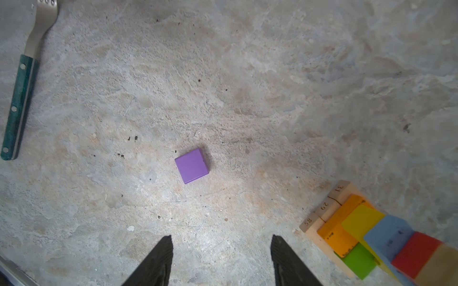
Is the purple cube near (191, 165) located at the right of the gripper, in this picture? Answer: No.
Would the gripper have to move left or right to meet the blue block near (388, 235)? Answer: Right for the blue block near (388, 235).
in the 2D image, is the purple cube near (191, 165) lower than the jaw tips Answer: No.
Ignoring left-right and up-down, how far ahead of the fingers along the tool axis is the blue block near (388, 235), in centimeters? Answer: 2.0cm from the fingertips.
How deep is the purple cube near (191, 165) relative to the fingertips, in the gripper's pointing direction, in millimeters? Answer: About 93mm along the axis.
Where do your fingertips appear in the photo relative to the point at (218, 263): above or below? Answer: In the photo, the fingertips are above the point at (218, 263).
